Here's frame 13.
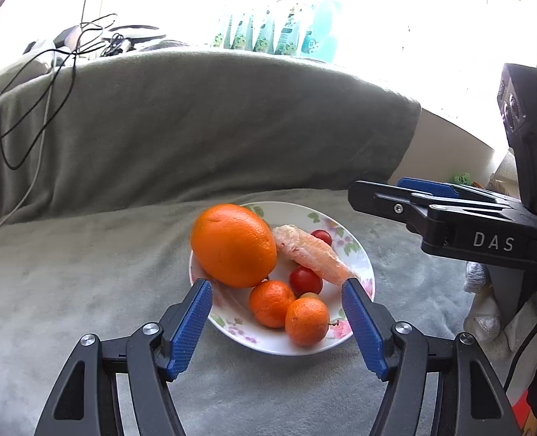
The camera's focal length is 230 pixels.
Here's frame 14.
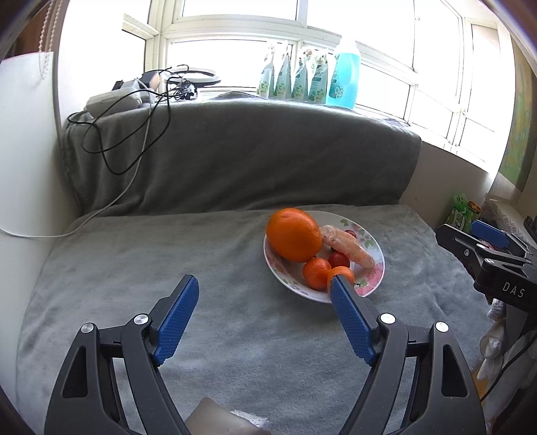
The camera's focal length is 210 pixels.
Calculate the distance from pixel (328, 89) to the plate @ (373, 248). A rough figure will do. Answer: 63 centimetres
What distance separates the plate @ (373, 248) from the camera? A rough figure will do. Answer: 29 centimetres
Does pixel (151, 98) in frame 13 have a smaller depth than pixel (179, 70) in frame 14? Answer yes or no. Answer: Yes
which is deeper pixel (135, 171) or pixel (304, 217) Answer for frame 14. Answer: Pixel (135, 171)
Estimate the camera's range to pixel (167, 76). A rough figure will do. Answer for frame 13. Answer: 22 centimetres
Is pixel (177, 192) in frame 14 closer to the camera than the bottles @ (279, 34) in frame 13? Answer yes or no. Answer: Yes
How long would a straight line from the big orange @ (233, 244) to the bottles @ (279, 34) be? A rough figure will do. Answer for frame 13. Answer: 66 centimetres
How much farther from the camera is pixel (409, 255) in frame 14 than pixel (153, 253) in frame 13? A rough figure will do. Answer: 9 centimetres
